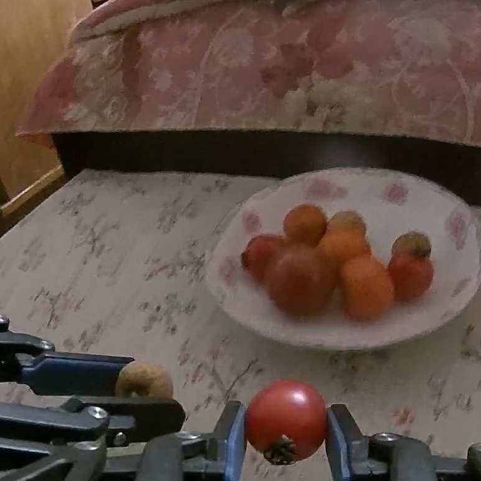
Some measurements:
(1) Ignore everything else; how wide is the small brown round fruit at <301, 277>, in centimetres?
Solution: roughly 4.0 centimetres
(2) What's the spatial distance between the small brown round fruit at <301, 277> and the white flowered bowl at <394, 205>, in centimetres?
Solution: roughly 12.2 centimetres
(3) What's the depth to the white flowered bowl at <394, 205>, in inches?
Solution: roughly 13.3 inches
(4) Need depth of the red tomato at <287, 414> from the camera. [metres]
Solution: roughly 0.134 metres
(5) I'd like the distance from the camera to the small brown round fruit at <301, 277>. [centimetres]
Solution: roughly 26.1 centimetres
